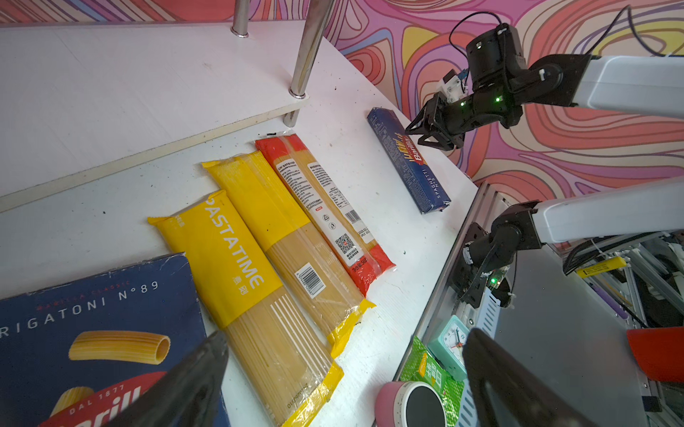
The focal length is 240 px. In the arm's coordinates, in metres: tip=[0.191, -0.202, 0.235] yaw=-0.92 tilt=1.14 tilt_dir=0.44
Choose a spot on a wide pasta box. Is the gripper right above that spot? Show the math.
Wide pasta box: pixel (93, 314)
Going straight down, the gripper lands at: (261, 377)
Error right in the image ≈ -0.139 m
Error up in the image ≈ 0.035 m
Image right, in the arm's axes = (cos(yaw), sin(yaw)) = (cos(-0.92), sin(-0.92)) = (0.606, -0.796)
Image up, in the arm's axes = (-sin(yaw), cos(yaw)) = (0.796, 0.606)
Move = error right * image right + error up * image up = -0.139 * (0.606, -0.796) + 0.035 * (0.796, 0.606) = (-0.056, 0.132) m
Goal = tip + move = (0.191, -0.202) + (-0.056, 0.132) = (0.135, -0.070) m
Distance to move = sqrt((-0.056)^2 + 0.132^2) = 0.143 m
Lined up (within 0.02 m)? 0.143 >= 0.02, so no
